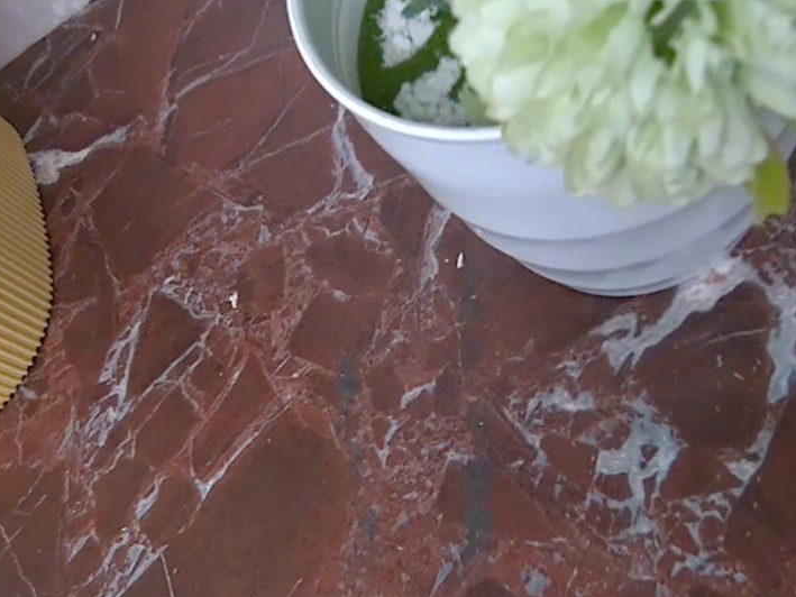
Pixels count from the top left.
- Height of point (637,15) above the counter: 15.0 centimeters
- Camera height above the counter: 22.9 centimeters
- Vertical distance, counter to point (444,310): 0.0 centimeters
